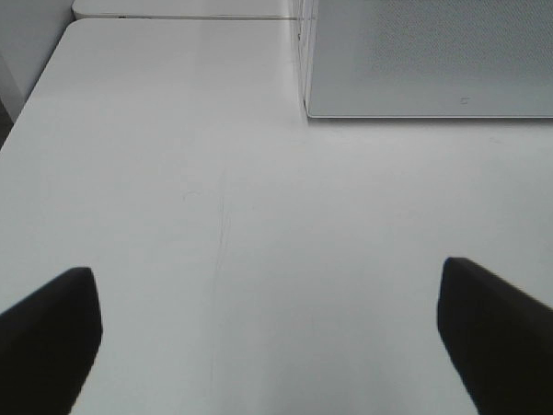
I'd like to know which is nearer the camera: point 115,9 or point 299,133.
A) point 299,133
B) point 115,9
-> A)
I'd like to know which is nearer the camera: point 213,342 or point 350,121.
A) point 213,342
B) point 350,121
-> A)
I'd like to know which is nearer the camera: point 70,152 or point 488,329.
A) point 488,329
B) point 70,152
-> A)
